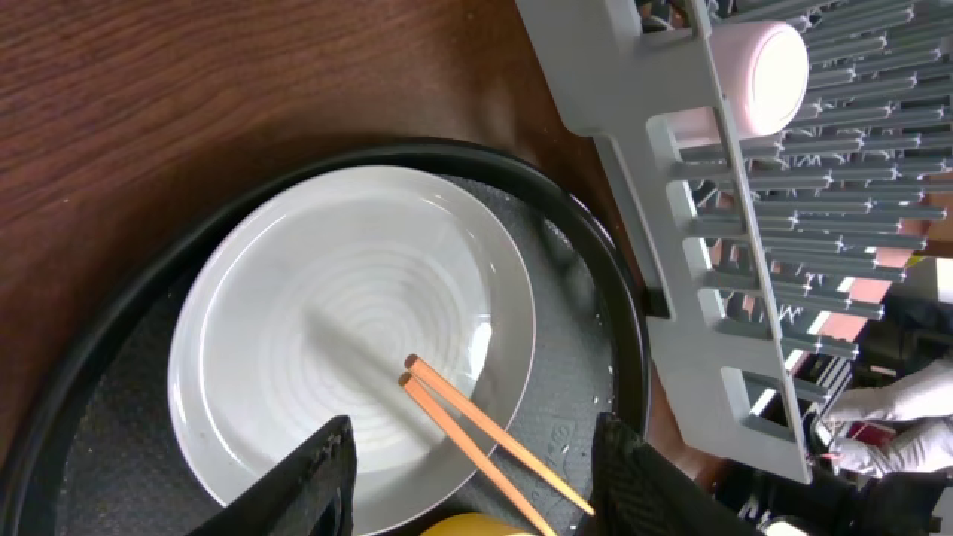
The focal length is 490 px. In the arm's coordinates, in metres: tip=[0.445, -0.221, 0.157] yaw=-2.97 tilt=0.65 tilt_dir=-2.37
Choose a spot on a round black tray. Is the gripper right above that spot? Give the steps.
Round black tray: at (498, 176)
Spot straight below the gripper: (298, 306)
Error right in the picture ≈ 0.110 m
Error up in the picture ≈ 0.066 m
Picture right, in the arm's axes = (cos(yaw), sin(yaw)) = (cos(-2.97), sin(-2.97)) = (-0.985, -0.171)
Picture up, in the arm's axes = (-sin(yaw), cos(yaw)) = (0.171, -0.985)
Move = error right · picture right + error up · picture up = 0.110 · (-0.985, -0.171) + 0.066 · (0.171, -0.985) = (-0.097, -0.084) m
Goal = tip + move = (0.445, -0.221) + (-0.097, -0.084) = (0.348, -0.305) m
Length of the move = √((-0.097)² + (-0.084)²) = 0.128 m
Lined up (within 0.02 m)? 0.128 ≥ 0.02, so no
